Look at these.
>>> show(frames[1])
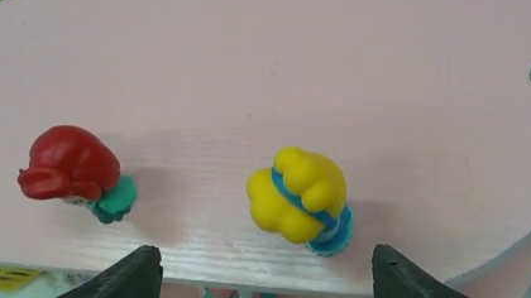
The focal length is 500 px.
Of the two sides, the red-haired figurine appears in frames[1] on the left.
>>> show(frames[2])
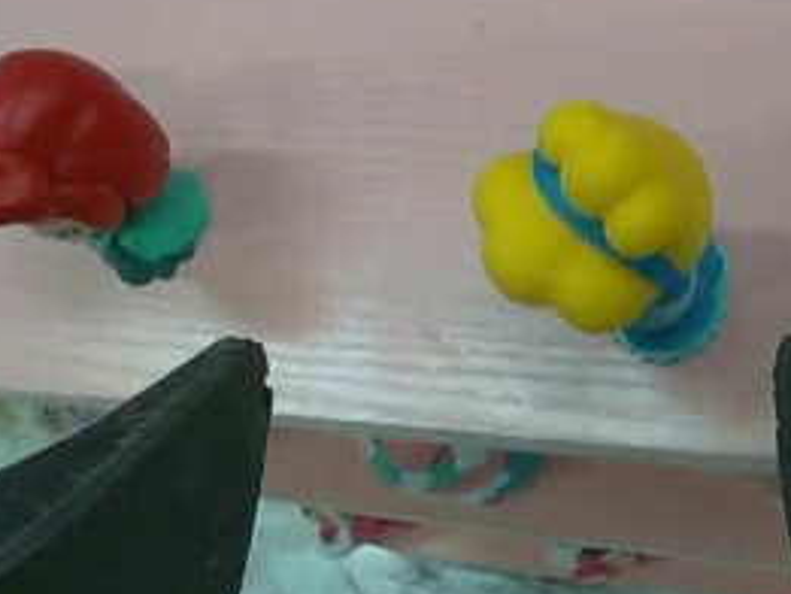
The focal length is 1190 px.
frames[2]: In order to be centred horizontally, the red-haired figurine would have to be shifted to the right.
